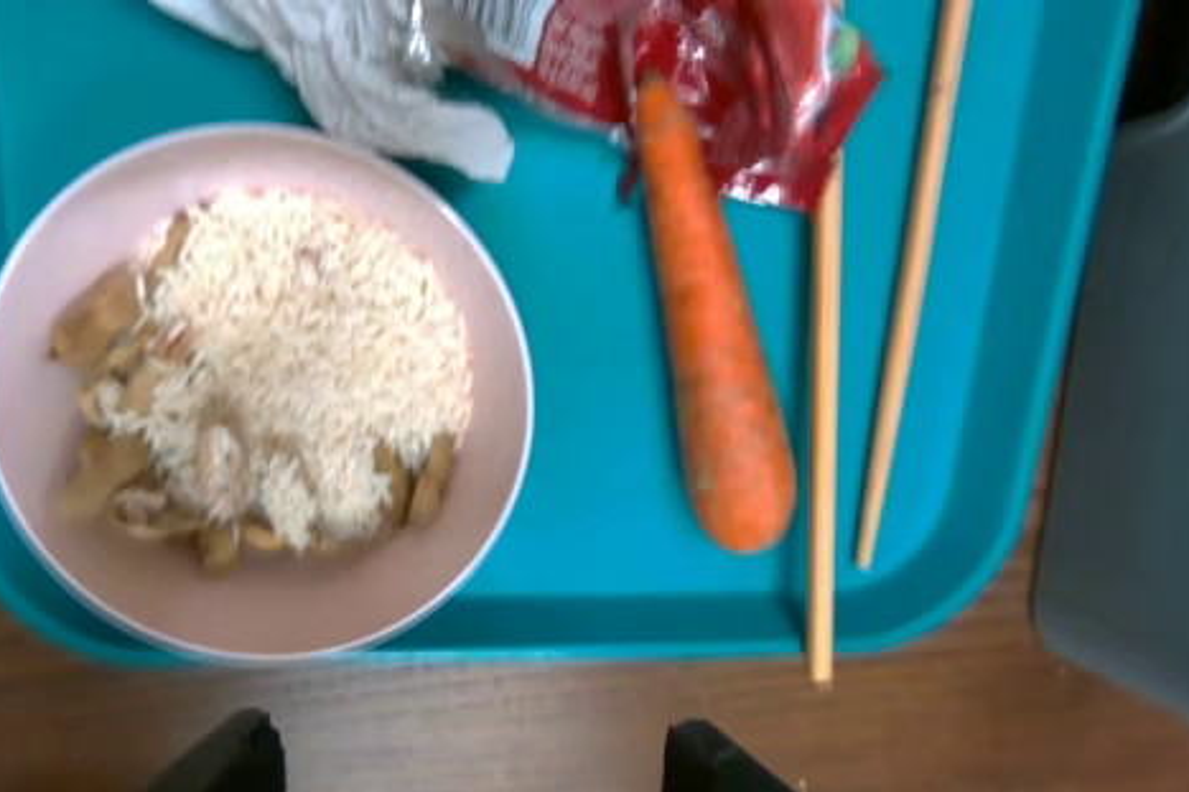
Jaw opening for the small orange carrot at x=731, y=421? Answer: approx. 0.9 inches
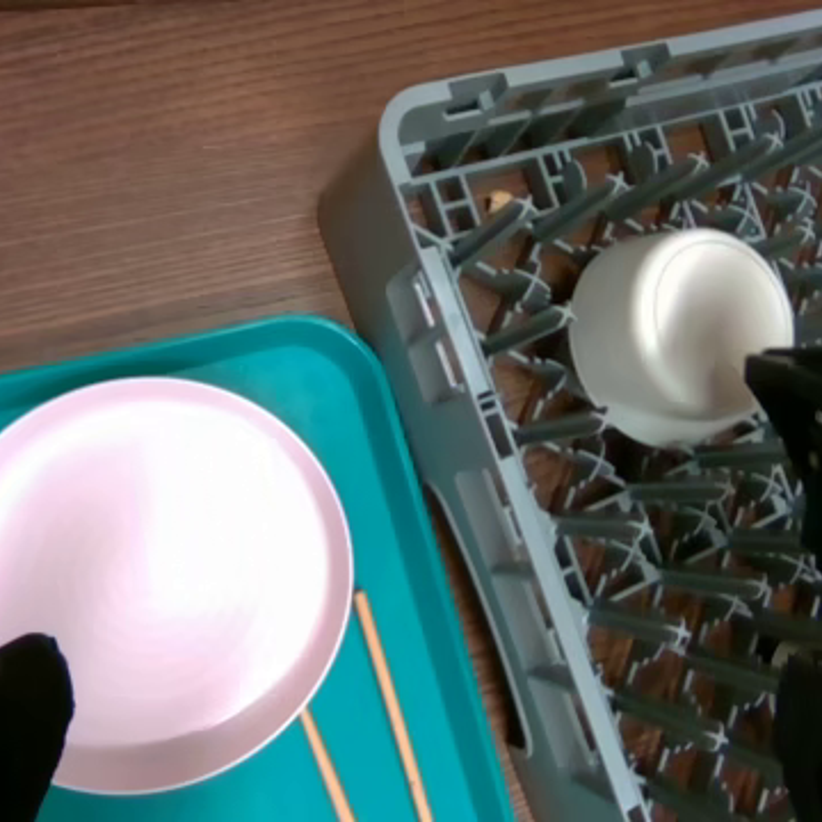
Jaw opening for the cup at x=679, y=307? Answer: approx. 4.3 inches
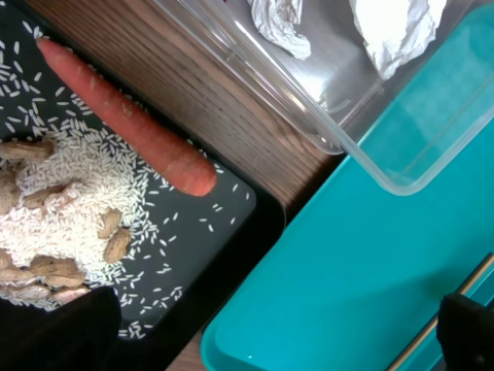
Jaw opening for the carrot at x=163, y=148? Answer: approx. 0.8 inches
